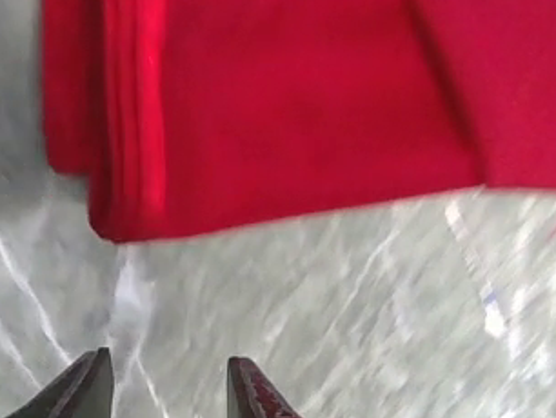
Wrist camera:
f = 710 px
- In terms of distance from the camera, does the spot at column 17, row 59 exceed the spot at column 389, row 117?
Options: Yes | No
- No
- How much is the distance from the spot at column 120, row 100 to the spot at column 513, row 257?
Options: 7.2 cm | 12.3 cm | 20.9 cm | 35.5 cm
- 20.9 cm
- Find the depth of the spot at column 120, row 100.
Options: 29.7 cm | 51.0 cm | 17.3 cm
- 17.3 cm
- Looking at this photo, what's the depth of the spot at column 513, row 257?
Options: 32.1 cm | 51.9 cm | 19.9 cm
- 32.1 cm
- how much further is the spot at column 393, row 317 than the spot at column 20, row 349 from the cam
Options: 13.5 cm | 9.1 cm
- 9.1 cm
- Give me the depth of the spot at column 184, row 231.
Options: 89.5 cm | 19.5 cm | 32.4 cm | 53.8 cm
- 19.5 cm
